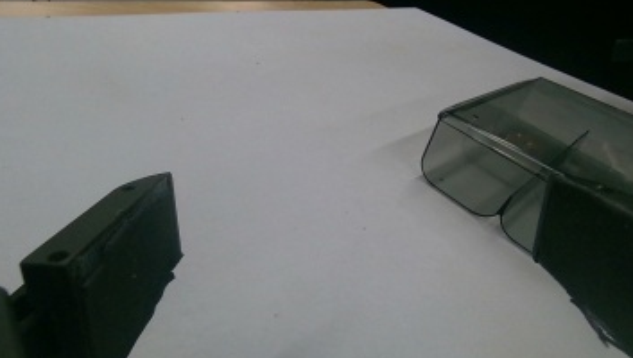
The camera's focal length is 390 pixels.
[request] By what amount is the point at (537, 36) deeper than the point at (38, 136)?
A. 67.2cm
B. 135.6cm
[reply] A. 67.2cm
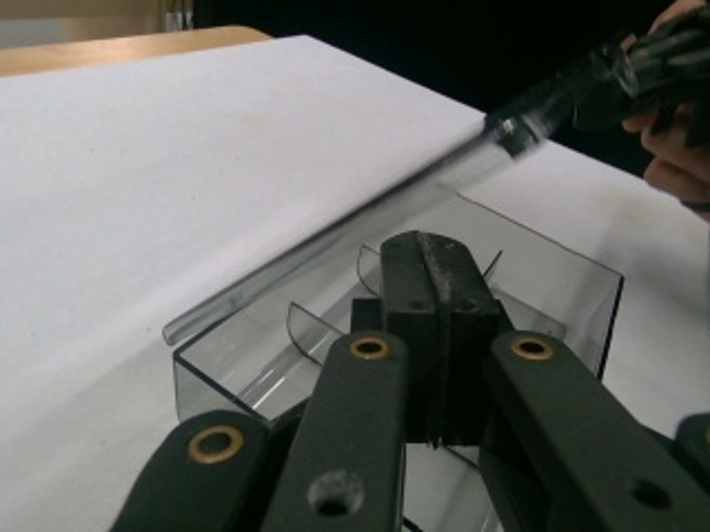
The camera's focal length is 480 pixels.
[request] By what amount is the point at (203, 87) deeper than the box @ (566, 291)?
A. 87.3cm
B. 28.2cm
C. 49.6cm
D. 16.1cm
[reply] D. 16.1cm
